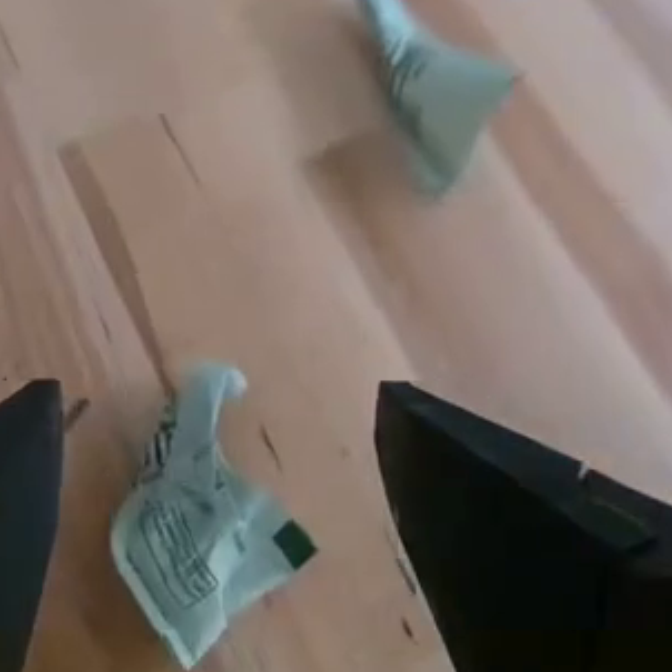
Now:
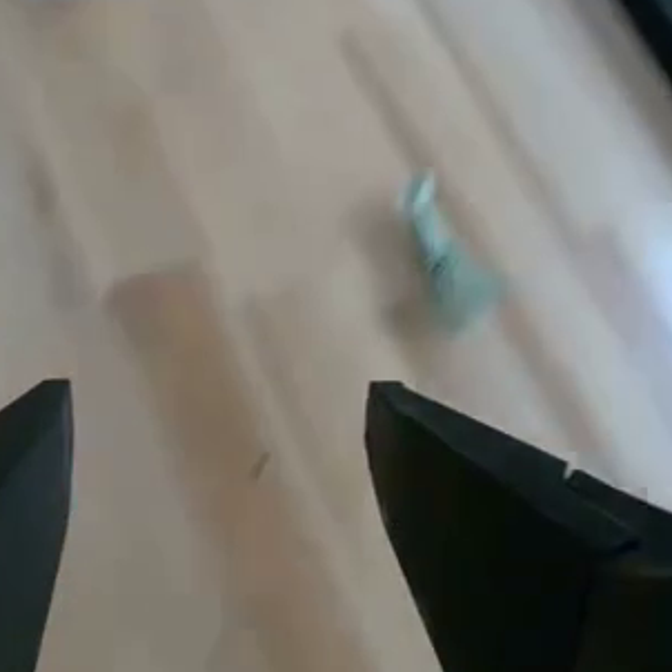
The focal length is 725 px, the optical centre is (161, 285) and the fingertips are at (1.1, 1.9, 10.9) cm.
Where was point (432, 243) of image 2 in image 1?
[394, 26]
